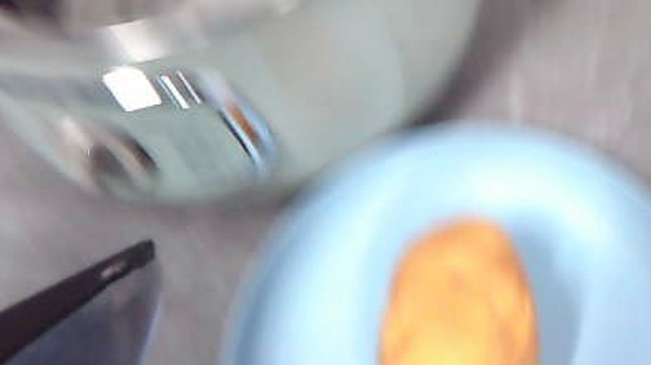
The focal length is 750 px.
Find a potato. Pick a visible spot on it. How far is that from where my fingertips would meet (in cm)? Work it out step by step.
Where the fingertips would meet: pixel (424, 261), depth ≈ 13.4 cm
Potato: pixel (457, 355), depth ≈ 26.1 cm
Forward = object depth - fingertip depth = 26.1 - 13.4 = 12.7 cm
Right of the fingertips ≈ 1.1 cm
Down from the fingertips ≈ 5.7 cm
Total distance = √(forward² + right² + down²) = √(12.7² + 1.1² + 5.7²) = 14.0 cm
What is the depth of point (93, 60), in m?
0.263
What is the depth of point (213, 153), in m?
0.297
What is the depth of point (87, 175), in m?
0.303
